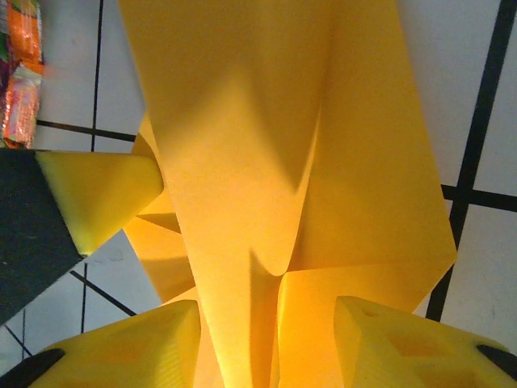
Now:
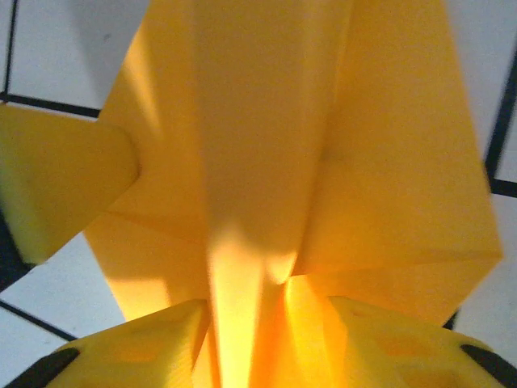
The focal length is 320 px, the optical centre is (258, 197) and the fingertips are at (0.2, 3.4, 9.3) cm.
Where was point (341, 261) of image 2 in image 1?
[329, 259]
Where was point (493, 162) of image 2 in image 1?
[469, 175]
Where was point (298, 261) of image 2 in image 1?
[292, 259]
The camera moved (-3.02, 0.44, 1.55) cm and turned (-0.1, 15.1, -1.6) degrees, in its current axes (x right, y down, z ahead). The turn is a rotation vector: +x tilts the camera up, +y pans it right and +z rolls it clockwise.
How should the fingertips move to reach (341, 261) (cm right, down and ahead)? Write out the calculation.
In image 1: (329, 259)
Lens distortion: small
With the camera's turn undone = (329, 259) rotated by (0.1, -15.1, 1.6) degrees = (242, 258)
Shift in x = 242 - 341 = -99 px
Pixels from centre = 242 - 258 = -16 px
Depth = (focal length * move right - pixels from centre * move ahead) / shift = (320 * (-3.02) - (-16) * 1.55) / (-99) = (-966.4 - (-24.8)) / (-99) = -941.6 / (-99) = 9.5 cm
Right of the camera = (x - centre x) * depth / focal length = (341 - 258) * 9.5 / 320 = 2.5 cm
Down from the camera = (y - centre y) * depth / focal length = (261 - 197) * 9.5 / 320 = 1.9 cm
Offset = (right, down, depth) - fingertips = (2.5, 1.9, 9.5) - (0.2, 3.4, 9.3) = (2.3, -1.5, 0.2) cm
If I closed now, would that point be between the fingertips? maybe
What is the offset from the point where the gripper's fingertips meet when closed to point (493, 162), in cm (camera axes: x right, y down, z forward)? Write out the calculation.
In image 1: (469, 175)
Lens distortion: small
With the camera's turn undone = (469, 175) rotated by (0.1, -15.1, 1.6) degrees = (364, 181)
Shift in x = 364 - 493 = -129 px
Pixels from centre = 364 - 258 = 106 px
Depth = (focal length * move right - pixels from centre * move ahead) / shift = (320 * (-3.02) - 106 * 1.55) / (-129) = (-966.4 - 164.3) / (-129) = -1130.7 / (-129) = 8.8 cm
Right of the camera = (x - centre x) * depth / focal length = (493 - 258) * 8.8 / 320 = 6.5 cm
Down from the camera = (y - centre y) * depth / focal length = (162 - 197) * 8.8 / 320 = -1.0 cm
Offset = (right, down, depth) - fingertips = (6.5, -1.0, 8.8) - (0.2, 3.4, 9.3) = (6.3, -4.4, -0.5) cm
If I closed now, would that point be between the fingertips? no
